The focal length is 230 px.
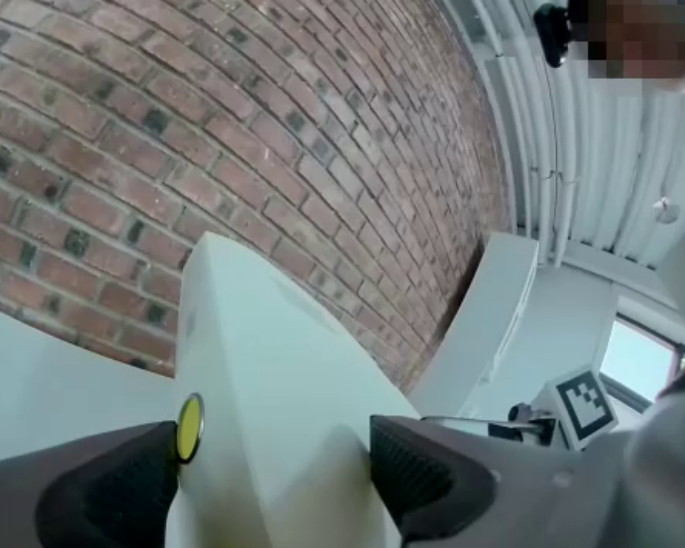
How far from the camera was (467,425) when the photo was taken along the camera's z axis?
0.15 m

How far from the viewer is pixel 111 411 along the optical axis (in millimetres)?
183

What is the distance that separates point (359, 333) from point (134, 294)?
0.64m

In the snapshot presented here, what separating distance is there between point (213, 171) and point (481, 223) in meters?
1.39

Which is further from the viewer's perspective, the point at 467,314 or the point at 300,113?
the point at 467,314

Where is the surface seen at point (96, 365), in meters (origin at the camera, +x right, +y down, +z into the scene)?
(-0.396, 0.139, 0.224)

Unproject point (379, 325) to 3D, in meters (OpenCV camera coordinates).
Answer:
(0.134, 0.178, 0.821)

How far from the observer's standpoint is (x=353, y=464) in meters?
0.07

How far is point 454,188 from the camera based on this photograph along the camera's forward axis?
0.98m

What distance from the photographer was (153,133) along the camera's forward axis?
272mm

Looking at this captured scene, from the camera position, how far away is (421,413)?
1.02 meters

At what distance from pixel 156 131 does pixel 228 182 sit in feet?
0.50

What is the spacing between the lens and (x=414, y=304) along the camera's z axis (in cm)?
96.2

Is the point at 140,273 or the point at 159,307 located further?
the point at 159,307

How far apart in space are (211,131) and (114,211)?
0.21m

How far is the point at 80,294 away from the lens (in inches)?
8.92

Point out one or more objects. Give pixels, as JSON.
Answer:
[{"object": "board", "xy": [260, 445]}]
